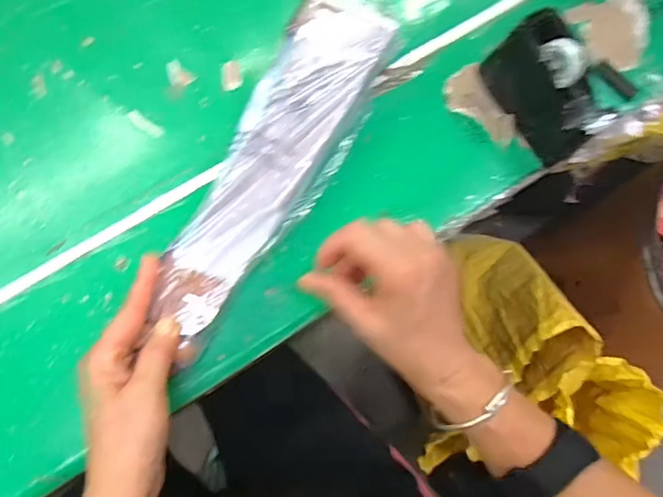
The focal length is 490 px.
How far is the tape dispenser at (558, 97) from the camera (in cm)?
42.2
